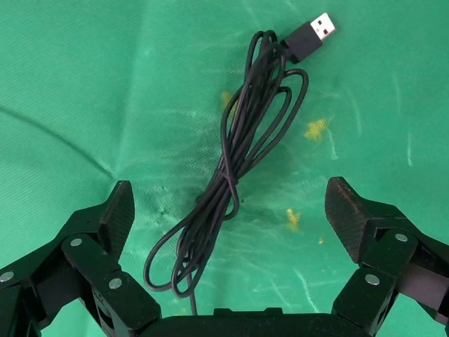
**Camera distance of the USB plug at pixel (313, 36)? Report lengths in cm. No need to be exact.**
Approximately 16 cm

